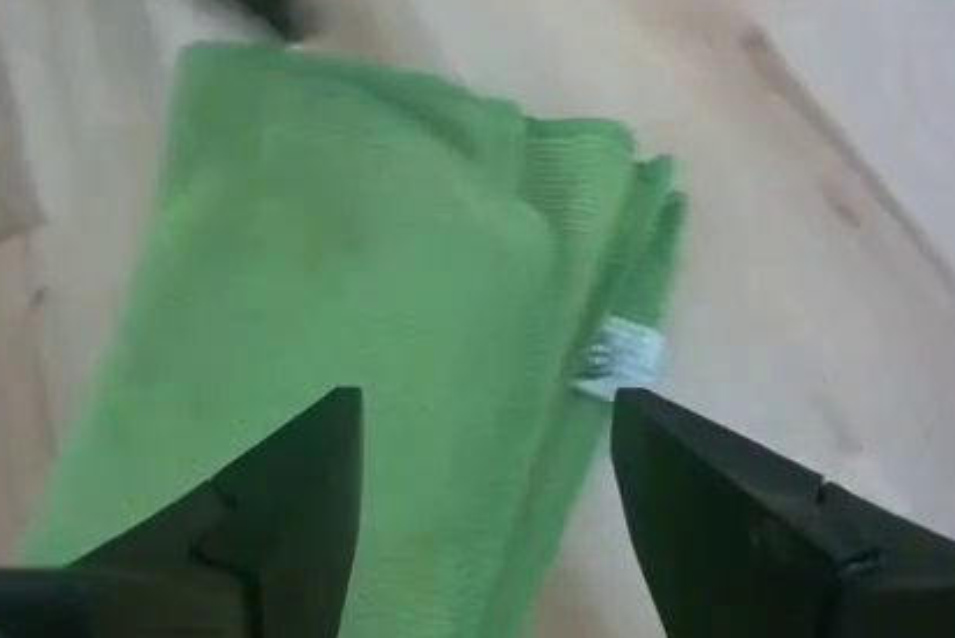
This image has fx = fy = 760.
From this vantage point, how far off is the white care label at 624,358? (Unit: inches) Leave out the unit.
7.3
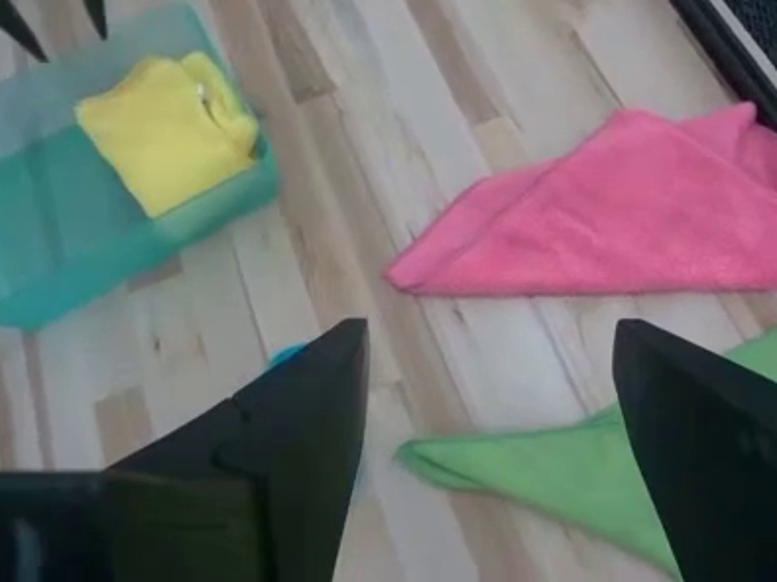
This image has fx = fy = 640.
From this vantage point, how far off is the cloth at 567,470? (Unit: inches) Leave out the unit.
17.0
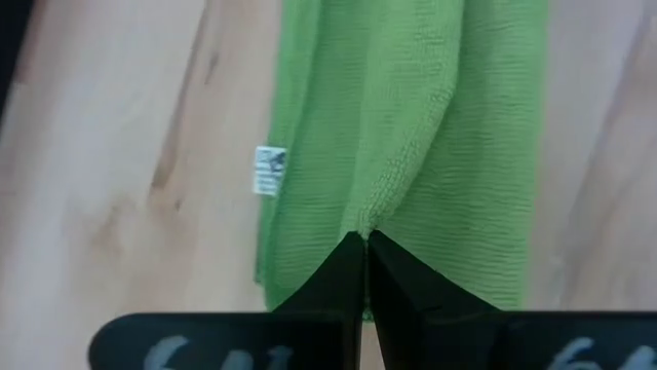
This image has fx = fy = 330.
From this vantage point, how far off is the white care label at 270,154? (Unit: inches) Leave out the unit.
5.6
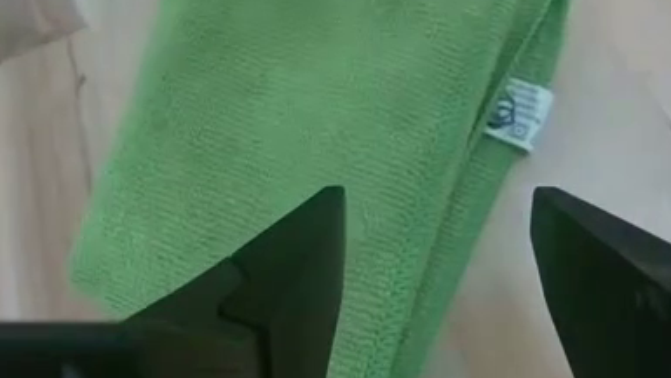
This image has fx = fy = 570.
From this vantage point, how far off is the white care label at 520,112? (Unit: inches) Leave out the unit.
7.1
